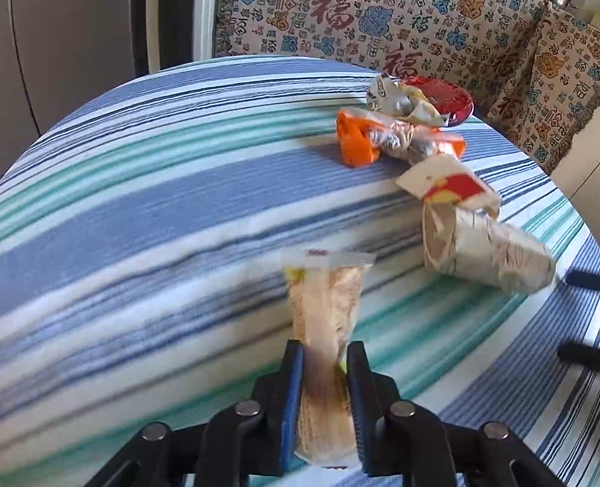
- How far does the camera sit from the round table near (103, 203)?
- It's about 179 millimetres away.
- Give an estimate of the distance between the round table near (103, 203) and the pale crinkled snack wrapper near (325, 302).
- I get 168 millimetres.
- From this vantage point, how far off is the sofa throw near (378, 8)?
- Approximately 641 millimetres.
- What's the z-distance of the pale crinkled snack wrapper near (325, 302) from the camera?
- That's 118 millimetres.
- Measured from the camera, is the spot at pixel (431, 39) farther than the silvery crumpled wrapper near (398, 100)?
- Yes
